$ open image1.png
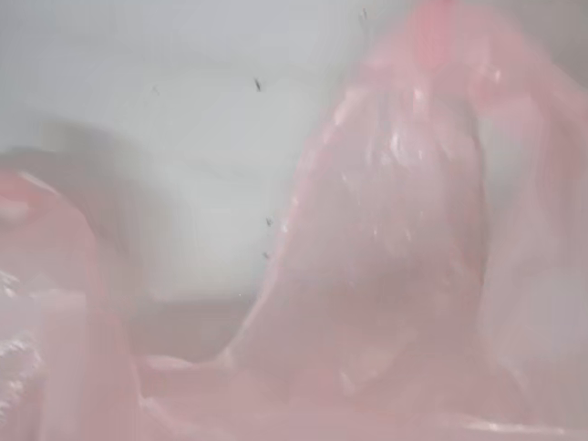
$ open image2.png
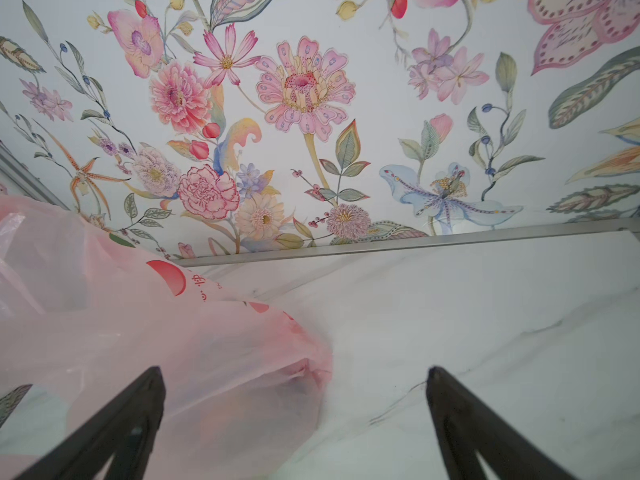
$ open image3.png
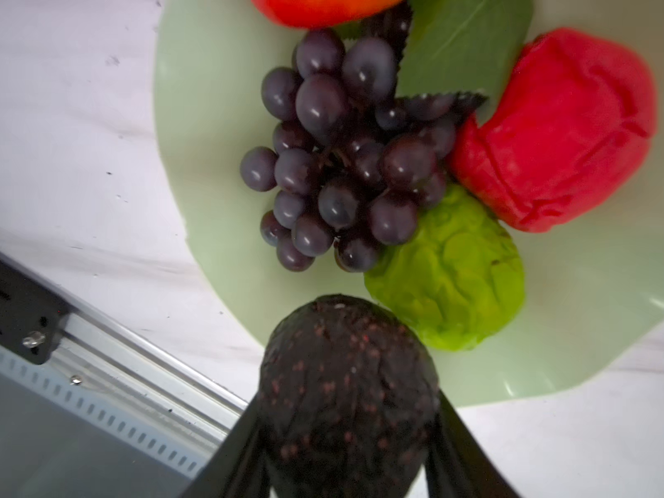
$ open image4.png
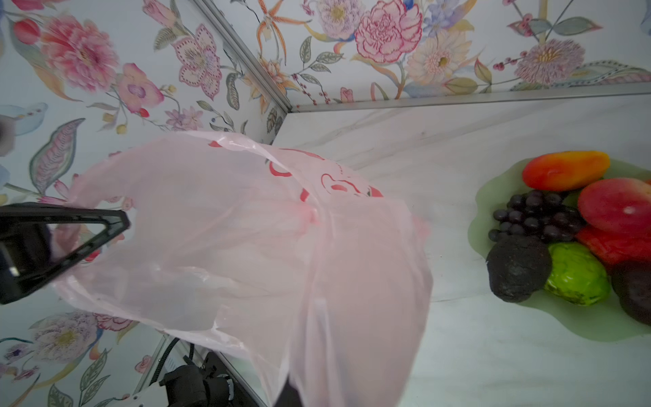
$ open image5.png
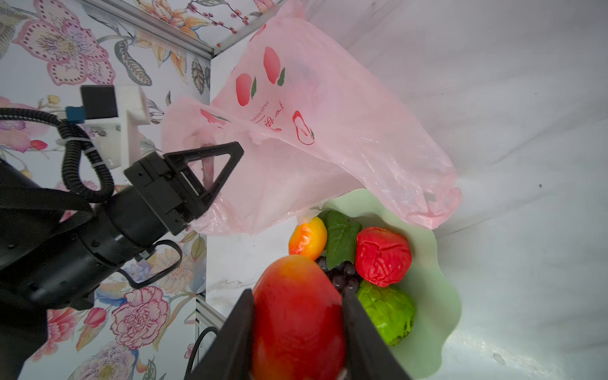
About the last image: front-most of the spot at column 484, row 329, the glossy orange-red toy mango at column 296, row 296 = the glossy orange-red toy mango at column 296, row 296
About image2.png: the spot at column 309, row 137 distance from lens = 45.7 centimeters
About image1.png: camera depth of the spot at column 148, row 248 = 29.2 centimeters
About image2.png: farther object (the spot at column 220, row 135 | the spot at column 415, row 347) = the spot at column 220, row 135
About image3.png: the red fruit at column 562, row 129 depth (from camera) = 8.7 centimeters
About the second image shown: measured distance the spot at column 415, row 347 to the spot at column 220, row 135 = 45.7 centimeters
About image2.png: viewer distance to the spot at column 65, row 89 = 43.7 centimeters
